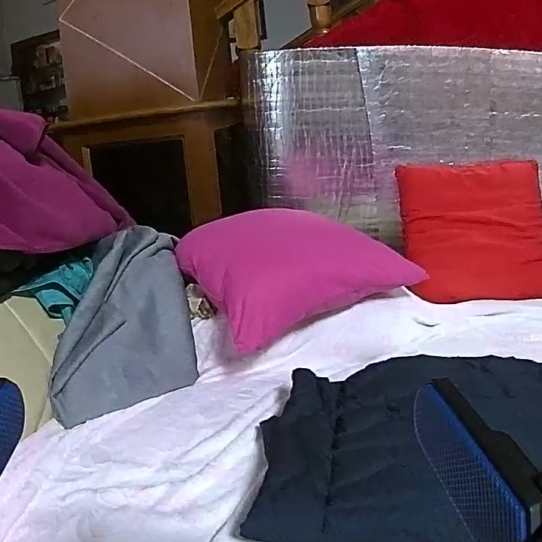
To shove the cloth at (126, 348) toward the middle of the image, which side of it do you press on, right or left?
left
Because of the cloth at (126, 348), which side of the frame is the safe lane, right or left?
right
